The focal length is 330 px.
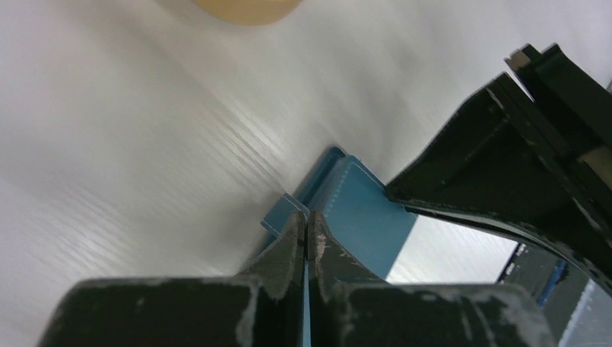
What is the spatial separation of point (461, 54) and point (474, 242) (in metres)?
0.14

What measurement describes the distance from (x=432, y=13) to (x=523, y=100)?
12.4 cm

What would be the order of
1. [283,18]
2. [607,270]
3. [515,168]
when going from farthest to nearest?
[283,18], [515,168], [607,270]

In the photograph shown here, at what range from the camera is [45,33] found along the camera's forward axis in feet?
0.45

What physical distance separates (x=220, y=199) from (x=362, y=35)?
0.428 ft

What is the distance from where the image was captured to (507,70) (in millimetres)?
262

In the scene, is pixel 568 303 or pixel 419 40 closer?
pixel 419 40

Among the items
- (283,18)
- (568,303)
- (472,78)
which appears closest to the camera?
(283,18)

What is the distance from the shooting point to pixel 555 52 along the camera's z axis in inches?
4.71

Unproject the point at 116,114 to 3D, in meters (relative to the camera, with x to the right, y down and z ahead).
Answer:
(-0.086, -0.027, 0.150)

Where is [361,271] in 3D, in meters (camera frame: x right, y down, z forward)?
(0.014, 0.024, 0.080)

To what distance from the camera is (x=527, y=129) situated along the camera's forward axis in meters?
0.12

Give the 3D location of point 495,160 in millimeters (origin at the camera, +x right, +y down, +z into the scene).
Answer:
(86, -6, 147)

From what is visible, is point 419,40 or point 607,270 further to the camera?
point 419,40

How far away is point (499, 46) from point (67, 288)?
321mm

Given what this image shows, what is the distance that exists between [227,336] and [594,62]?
1.404ft

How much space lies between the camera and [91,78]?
0.14 m

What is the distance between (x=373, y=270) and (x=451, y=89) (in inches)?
5.61

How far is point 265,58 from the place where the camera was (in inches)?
6.98

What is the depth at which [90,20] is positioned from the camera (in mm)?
144

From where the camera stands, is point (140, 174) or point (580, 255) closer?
point (580, 255)

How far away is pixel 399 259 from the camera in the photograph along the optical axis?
8.87 inches

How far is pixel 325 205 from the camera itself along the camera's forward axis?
17.4cm
